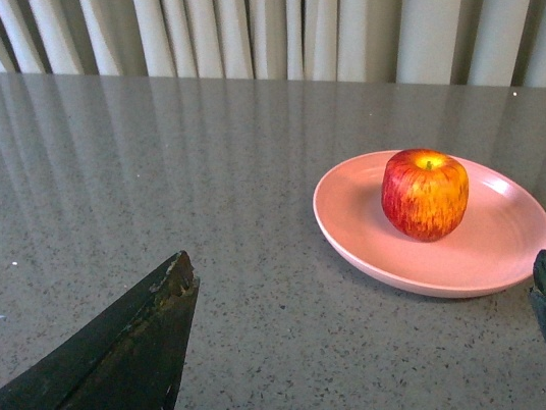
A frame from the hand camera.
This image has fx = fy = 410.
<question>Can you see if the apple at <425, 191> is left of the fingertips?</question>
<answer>no</answer>
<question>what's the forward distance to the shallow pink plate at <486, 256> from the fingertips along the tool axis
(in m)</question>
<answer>0.169 m</answer>
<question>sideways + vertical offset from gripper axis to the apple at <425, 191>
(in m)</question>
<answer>0.070 m right and 0.096 m down</answer>
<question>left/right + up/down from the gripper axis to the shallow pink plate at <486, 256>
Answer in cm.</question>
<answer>12.5 cm right and 15.2 cm down</answer>
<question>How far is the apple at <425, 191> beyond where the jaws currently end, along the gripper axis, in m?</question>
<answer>0.179 m</answer>
